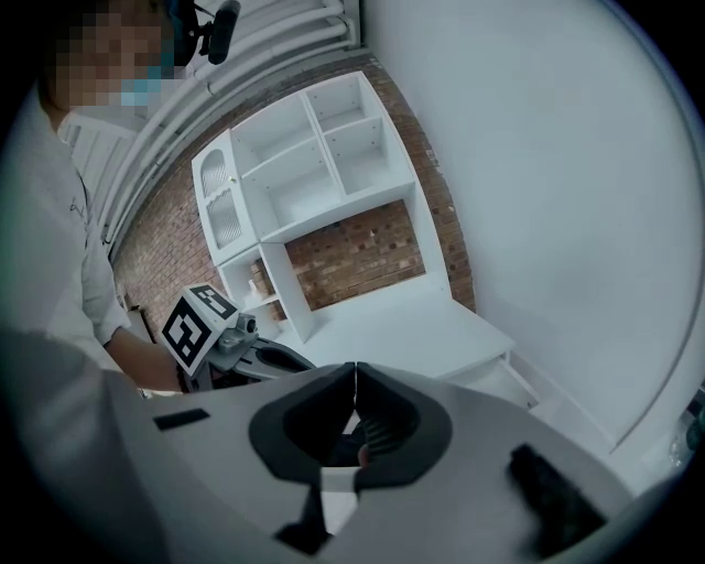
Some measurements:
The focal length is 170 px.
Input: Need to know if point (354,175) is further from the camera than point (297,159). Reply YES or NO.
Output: YES
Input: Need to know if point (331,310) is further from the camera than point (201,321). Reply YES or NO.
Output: YES
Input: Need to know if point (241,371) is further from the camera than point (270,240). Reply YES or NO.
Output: NO
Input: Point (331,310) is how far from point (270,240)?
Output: 49.7 centimeters
